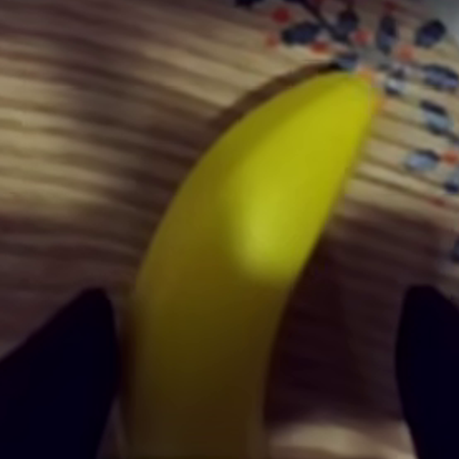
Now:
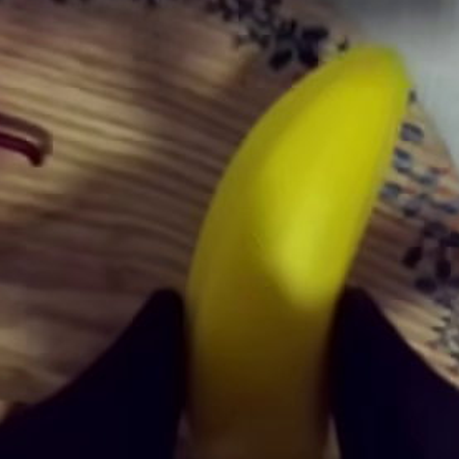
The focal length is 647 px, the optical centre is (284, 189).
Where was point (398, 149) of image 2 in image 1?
[430, 105]
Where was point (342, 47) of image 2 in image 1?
out of view
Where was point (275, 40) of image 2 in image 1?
out of view
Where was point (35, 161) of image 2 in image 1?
out of view
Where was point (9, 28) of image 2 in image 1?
out of view
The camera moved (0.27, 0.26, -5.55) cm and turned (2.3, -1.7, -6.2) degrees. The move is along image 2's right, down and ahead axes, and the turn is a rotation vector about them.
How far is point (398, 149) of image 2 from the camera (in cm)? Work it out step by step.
Match in image 1: (430, 105)
Lens distortion: small
Corrected for the turn = (430, 105) rotated by (-2.3, 1.7, 6.2) degrees = (457, 148)
Disparity in x = 457 - 398 = 59 px
Pixels from centre = 457 - 284 = 173 px
Depth = (focal length · move right - pixels from centre · move ahead) / disparity = (647 · 0.27 - 173 · (-5.55)) / 59 = (174.69 - (-960.15)) / 59 = 1134.84 / 59 = 19.2 cm
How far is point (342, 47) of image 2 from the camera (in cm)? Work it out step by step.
Match in image 1: out of view, so can't triangulate
Depth by eye ≈ 18.5 cm
